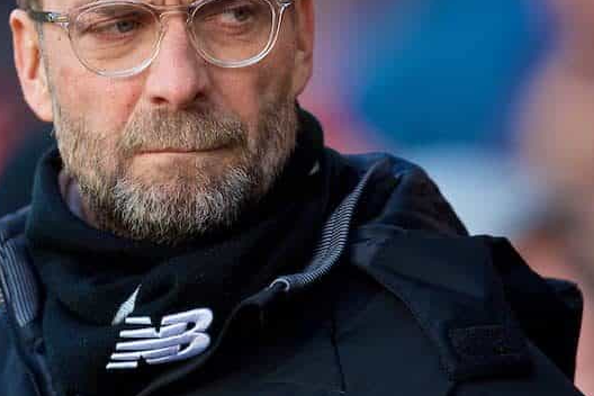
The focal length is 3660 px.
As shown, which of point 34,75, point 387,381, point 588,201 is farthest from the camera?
point 588,201

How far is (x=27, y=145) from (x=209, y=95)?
384cm

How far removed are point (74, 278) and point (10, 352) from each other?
286 millimetres

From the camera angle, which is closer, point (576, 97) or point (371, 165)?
point (371, 165)

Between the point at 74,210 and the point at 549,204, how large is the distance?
197 inches

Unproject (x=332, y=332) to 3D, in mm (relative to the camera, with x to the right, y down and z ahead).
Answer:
(40, 150, 4083)

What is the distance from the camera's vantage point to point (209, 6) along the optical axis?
4202mm

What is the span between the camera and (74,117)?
439 centimetres

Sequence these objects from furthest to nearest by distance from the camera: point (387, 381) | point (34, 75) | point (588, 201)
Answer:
point (588, 201)
point (34, 75)
point (387, 381)

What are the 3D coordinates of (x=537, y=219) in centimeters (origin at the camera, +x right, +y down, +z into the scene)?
(62, 6, 945)

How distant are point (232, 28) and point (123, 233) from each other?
0.30m

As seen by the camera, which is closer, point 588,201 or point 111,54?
point 111,54

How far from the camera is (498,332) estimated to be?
12.8 ft

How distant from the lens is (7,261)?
181 inches

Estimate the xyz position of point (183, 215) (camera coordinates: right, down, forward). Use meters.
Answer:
(-0.13, 0.02, 4.24)

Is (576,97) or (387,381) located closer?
(387,381)

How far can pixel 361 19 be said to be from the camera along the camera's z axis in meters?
9.90

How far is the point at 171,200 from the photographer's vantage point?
425 cm

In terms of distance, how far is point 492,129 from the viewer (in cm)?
963

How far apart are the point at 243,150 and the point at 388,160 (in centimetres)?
34

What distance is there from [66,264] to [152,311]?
0.32m

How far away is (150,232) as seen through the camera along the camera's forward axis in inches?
169

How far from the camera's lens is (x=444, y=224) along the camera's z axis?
4340 millimetres
